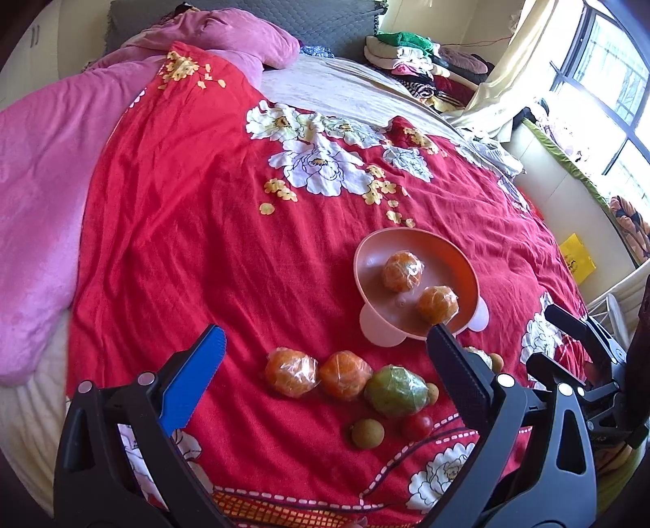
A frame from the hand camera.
What's the as-the-crow-flies distance from point (278, 159) to point (153, 209)? I need it in m. Tell me briefly.
Looks like 0.187 m.

Pick the nearer of point (471, 411) and point (278, 159). Answer in a sentence.
The closer one is point (471, 411).

Is it the case that point (226, 380) is closer to the camera than point (391, 96)?
yes

Which is the closer of the two, point (375, 395) or point (448, 335)? Answer in a sentence.
Point (448, 335) is closest.

